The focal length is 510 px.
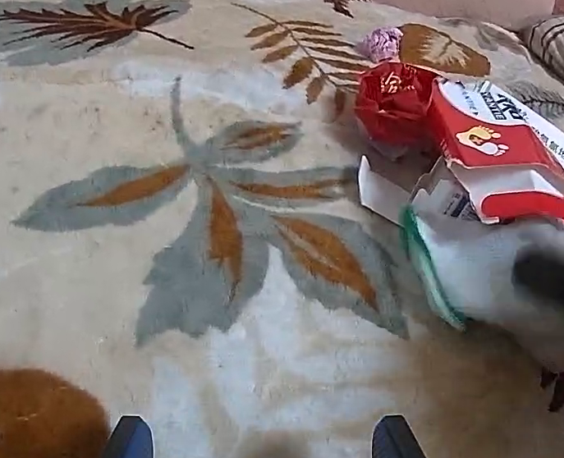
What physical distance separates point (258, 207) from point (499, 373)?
12.5 cm

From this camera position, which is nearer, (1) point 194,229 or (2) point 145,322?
(2) point 145,322

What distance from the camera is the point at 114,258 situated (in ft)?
0.561

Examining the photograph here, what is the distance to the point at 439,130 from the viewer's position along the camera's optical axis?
23.2 centimetres

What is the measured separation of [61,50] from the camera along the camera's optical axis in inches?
10.23

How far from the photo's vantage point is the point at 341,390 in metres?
0.164

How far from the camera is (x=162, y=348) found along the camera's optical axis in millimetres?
152

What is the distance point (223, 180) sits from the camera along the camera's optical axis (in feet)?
0.720

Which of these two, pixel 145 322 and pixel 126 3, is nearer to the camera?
pixel 145 322

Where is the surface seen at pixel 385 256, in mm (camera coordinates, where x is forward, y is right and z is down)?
(224, 46, 12)

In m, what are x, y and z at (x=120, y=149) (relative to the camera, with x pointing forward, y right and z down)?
(0.212, -0.070, -0.036)

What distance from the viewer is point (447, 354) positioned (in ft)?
0.629

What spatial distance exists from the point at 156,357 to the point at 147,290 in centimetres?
2.7

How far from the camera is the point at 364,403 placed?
0.533 ft

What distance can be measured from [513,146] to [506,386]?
0.362ft

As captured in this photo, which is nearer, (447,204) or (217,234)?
(217,234)

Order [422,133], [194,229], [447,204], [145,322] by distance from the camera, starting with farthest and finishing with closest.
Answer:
[422,133] > [447,204] > [194,229] > [145,322]

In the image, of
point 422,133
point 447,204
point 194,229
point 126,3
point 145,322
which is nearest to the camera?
point 145,322

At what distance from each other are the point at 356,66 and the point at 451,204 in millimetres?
181

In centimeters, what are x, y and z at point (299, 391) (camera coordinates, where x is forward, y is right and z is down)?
(15.7, 0.6, 5.2)

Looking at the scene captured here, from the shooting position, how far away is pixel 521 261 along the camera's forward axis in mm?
193
